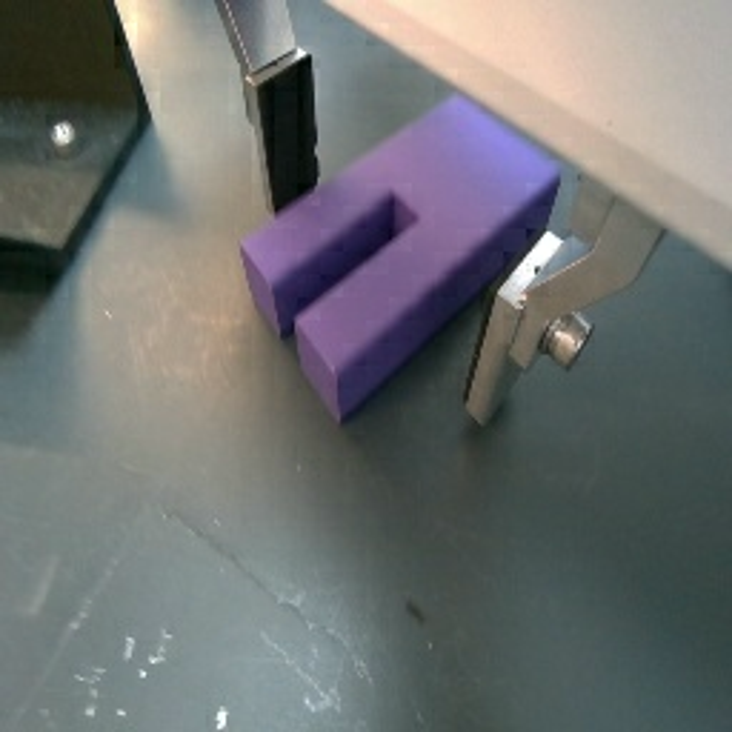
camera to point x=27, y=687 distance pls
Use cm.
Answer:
10.7 cm.
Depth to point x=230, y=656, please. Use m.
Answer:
0.108 m.
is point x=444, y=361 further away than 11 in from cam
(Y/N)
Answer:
N.
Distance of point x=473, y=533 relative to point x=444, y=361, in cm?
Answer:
4.3 cm.
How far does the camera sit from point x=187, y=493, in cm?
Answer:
12.7 cm.
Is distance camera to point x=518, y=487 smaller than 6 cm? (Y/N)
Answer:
N.
